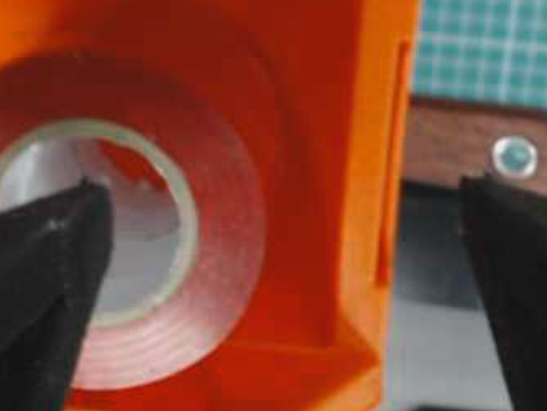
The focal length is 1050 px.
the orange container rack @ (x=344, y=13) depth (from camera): 22 centimetres
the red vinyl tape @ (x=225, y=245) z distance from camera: 18 centimetres
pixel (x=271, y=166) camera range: 24 centimetres
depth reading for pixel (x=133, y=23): 24 centimetres
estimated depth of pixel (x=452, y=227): 48 centimetres
